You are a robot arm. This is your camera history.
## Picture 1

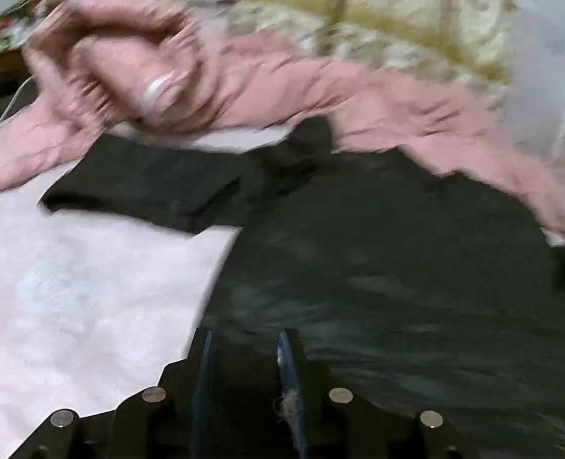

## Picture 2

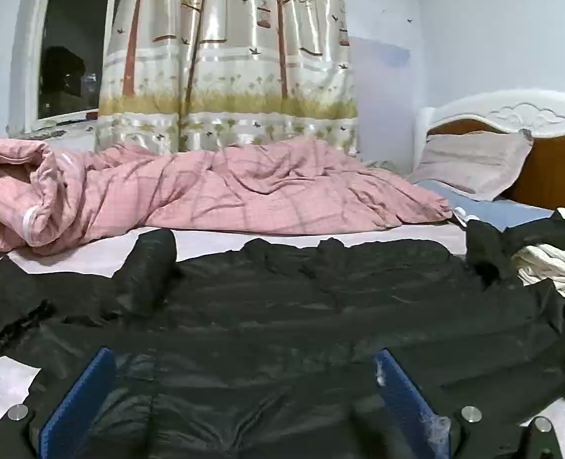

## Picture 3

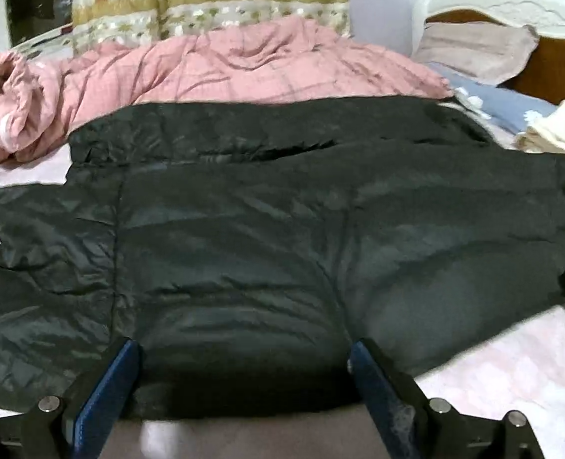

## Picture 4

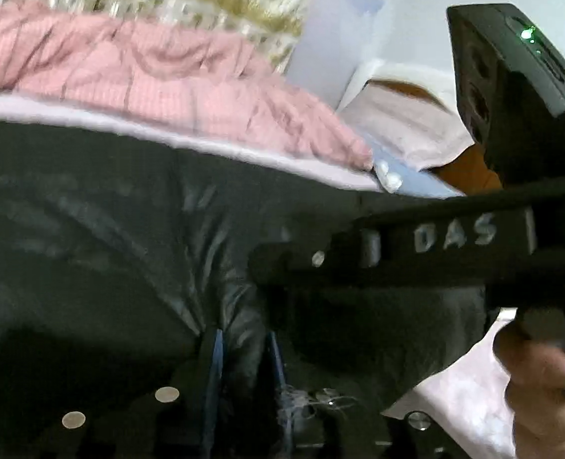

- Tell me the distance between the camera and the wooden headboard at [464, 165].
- 98.9 cm
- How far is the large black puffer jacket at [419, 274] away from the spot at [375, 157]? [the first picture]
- 24.0 cm
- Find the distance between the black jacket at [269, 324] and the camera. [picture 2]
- 28.7 cm
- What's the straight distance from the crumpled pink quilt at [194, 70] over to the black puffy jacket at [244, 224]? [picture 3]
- 60.1 cm
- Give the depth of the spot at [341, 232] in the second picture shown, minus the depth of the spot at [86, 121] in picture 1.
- 30.5 cm
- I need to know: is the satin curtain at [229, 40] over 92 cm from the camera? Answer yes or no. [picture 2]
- yes
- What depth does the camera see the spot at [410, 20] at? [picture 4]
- 125.8 cm
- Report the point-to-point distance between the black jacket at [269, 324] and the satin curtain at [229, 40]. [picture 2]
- 128.5 cm
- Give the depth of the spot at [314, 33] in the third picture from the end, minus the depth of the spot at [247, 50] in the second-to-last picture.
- 54.9 cm
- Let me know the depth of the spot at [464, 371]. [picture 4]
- 24.9 cm
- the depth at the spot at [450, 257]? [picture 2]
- 44.4 cm
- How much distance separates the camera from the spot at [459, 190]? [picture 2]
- 93.1 cm
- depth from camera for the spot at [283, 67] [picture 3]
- 62.4 cm
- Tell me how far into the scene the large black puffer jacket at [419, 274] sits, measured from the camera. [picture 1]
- 25.8 cm
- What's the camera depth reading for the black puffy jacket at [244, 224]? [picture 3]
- 15.5 cm
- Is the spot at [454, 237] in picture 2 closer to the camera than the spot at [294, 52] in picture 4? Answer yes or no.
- yes
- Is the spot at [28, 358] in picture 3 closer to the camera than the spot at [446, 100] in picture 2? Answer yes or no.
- yes
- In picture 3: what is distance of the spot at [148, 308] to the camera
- 11.8 cm
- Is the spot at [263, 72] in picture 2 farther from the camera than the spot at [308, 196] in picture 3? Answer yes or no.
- yes
